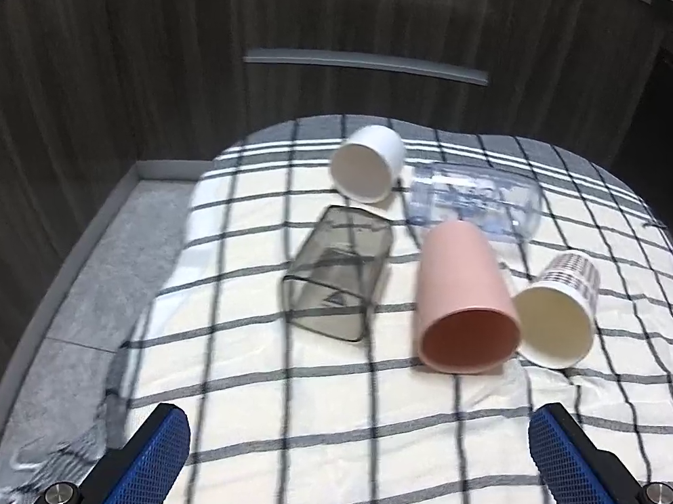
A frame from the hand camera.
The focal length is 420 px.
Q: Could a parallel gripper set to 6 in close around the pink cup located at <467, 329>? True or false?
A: True
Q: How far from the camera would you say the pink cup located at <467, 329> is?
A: It's roughly 12.1 in from the lens.
